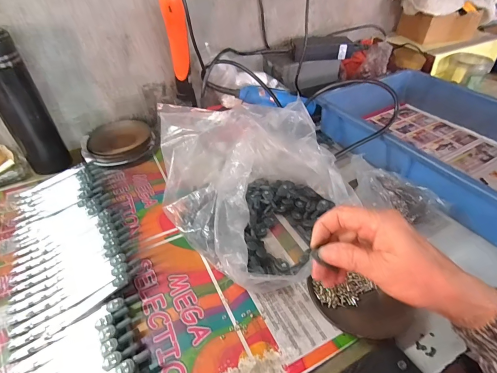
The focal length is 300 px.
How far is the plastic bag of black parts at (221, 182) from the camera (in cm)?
41.5
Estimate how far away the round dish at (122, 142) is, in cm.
58.2
